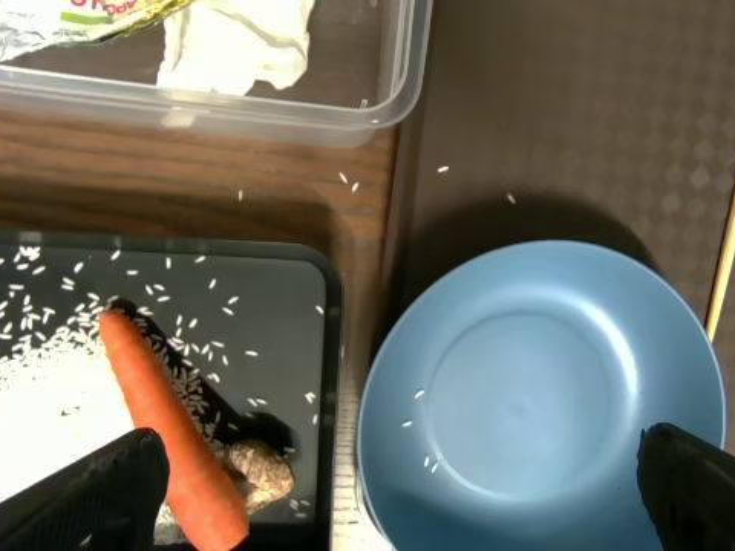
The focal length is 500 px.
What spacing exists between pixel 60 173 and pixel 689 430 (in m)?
0.383

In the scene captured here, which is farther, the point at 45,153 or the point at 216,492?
the point at 45,153

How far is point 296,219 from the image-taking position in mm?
292

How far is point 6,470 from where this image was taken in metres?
0.287

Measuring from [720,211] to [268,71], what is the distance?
290mm

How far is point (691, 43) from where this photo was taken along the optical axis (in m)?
0.297

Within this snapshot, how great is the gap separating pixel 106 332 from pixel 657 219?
1.080ft

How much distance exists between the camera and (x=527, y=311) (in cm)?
29.5

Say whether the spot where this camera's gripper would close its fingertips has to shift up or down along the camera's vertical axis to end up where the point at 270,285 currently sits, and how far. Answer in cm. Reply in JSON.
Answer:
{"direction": "up", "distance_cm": 2.8}

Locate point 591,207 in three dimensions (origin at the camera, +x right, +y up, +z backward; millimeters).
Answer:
(139, 42, -298)

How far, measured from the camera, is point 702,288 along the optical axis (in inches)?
11.97

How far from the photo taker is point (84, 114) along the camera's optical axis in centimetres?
28.1

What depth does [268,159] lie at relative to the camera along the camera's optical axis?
0.948ft

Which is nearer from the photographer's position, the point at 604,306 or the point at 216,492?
the point at 216,492

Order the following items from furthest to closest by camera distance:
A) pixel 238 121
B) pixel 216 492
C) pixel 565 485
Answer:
pixel 565 485 > pixel 238 121 > pixel 216 492

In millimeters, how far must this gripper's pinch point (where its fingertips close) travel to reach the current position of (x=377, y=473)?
189

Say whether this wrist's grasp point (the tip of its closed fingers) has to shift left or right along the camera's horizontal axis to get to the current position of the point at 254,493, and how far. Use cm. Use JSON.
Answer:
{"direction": "left", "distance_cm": 6.6}

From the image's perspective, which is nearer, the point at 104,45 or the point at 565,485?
the point at 104,45

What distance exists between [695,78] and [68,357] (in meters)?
0.410

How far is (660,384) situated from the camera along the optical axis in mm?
285

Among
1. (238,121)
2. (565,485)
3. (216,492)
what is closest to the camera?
(216,492)

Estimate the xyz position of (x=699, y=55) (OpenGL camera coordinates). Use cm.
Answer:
(21.0, 13.9, -29.7)

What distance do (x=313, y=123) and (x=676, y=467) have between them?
0.169m

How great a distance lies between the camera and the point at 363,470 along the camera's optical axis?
0.256 metres

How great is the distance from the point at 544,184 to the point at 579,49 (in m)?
0.085

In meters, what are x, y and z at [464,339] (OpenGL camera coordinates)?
(0.059, -0.038, -0.295)

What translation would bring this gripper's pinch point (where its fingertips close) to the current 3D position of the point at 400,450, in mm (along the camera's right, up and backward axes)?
(13, -68, -193)
